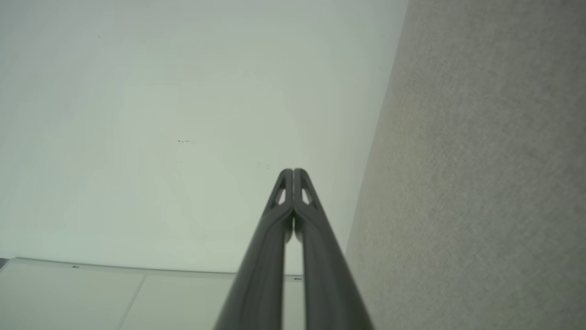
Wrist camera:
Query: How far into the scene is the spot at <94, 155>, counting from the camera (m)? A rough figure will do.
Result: ~0.73 metres
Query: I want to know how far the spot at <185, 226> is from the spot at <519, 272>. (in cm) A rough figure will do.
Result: ~98 centimetres
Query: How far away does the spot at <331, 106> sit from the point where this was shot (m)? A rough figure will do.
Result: ~0.59 metres
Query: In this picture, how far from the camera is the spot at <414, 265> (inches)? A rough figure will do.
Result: ~10 inches
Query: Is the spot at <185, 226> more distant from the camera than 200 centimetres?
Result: No
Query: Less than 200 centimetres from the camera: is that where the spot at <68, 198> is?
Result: Yes
